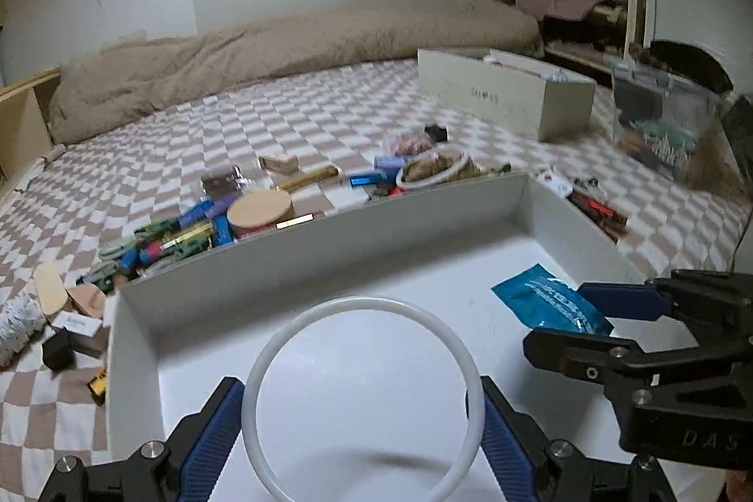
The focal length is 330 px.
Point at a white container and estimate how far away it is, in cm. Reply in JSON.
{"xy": [514, 94], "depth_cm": 44.2}
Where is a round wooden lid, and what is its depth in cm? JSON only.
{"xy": [258, 209], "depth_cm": 31.2}
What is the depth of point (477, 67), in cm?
46.7
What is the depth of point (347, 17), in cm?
85.6
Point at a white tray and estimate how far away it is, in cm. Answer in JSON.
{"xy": [361, 414], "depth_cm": 16.8}
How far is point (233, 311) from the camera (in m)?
0.209
